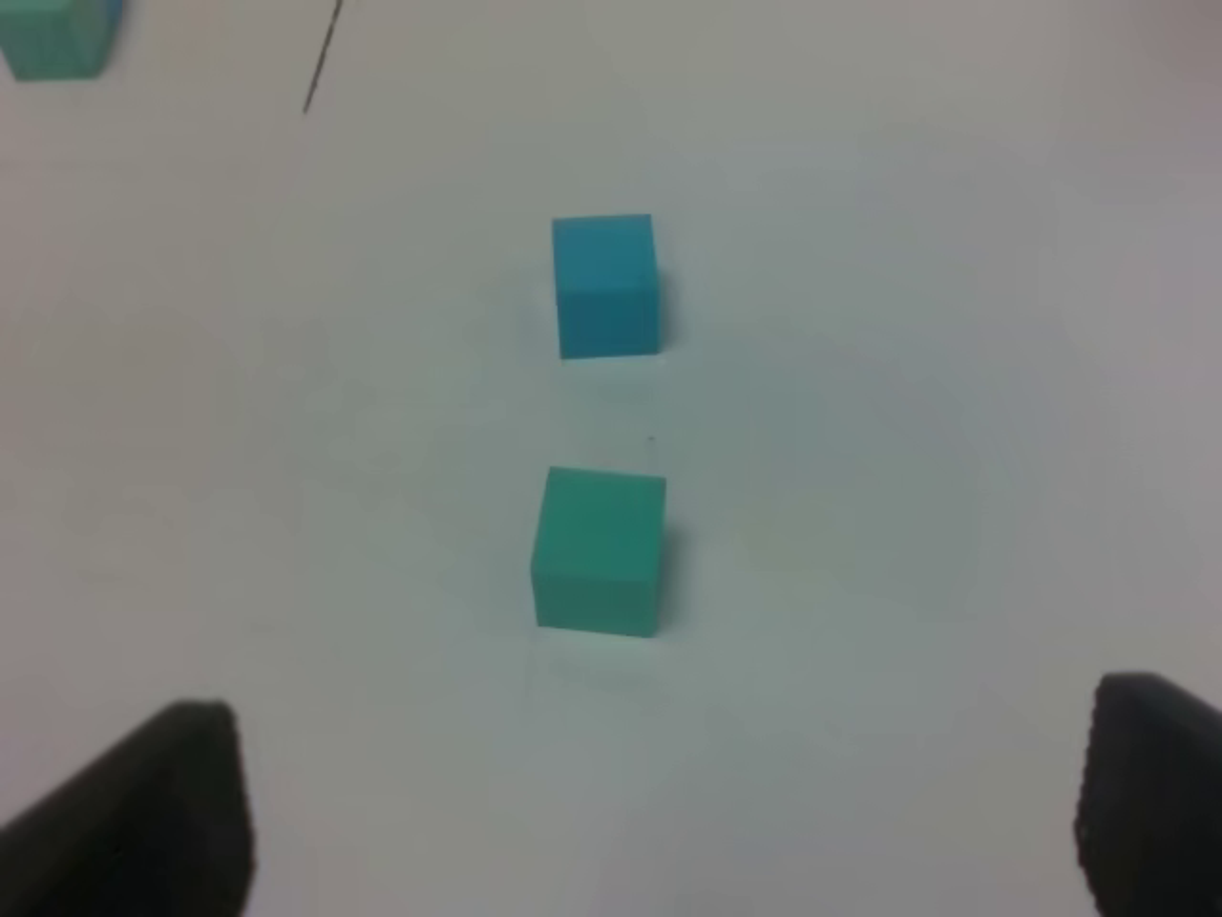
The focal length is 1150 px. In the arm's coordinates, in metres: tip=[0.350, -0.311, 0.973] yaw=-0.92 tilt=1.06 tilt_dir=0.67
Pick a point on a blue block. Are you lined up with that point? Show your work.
Blue block: pixel (608, 283)
Going straight down, the gripper lands: below the picture
Offset right in the picture ≈ -0.008 m
Offset up in the picture ≈ 0.272 m
Picture right, in the arm's axes = (cos(yaw), sin(yaw)) = (cos(-0.92), sin(-0.92)) = (0.606, -0.796)
Picture up, in the arm's axes = (-sin(yaw), cos(yaw)) = (0.796, 0.606)
Move = offset right · picture right + offset up · picture up = -0.008 · (0.606, -0.796) + 0.272 · (0.796, 0.606) = (0.212, 0.171) m
Goal = tip + move = (0.350, -0.311) + (0.212, 0.171) = (0.562, -0.140) m
Distance to move = √(0.212² + 0.171²) = 0.272 m
Lined up (within 0.02 m)? 0.272 ≥ 0.02, so no
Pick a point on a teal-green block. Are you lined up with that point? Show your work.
Teal-green block: pixel (600, 553)
Going straight down, the gripper lands: below the picture
Offset right in the picture ≈ -0.011 m
Offset up in the picture ≈ 0.153 m
Picture right, in the arm's axes = (cos(yaw), sin(yaw)) = (cos(-0.92), sin(-0.92)) = (0.606, -0.796)
Picture up, in the arm's axes = (-sin(yaw), cos(yaw)) = (0.796, 0.606)
Move = offset right · picture right + offset up · picture up = -0.011 · (0.606, -0.796) + 0.153 · (0.796, 0.606) = (0.115, 0.101) m
Goal = tip + move = (0.350, -0.311) + (0.115, 0.101) = (0.465, -0.210) m
Distance to move = √(0.115² + 0.101²) = 0.153 m
Lined up (within 0.02 m)? 0.153 ≥ 0.02, so no
